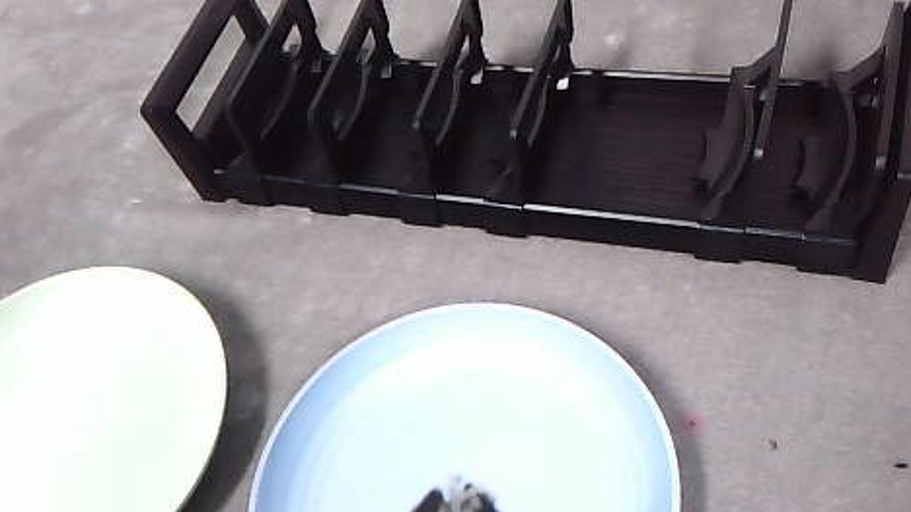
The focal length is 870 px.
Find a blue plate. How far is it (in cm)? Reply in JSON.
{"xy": [464, 460], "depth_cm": 43.5}
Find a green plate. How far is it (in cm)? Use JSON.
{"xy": [49, 435], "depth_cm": 49.4}
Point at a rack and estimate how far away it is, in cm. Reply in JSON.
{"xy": [546, 129], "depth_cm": 52.3}
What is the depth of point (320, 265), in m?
0.517
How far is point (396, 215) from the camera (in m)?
0.518
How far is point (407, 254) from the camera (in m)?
0.508
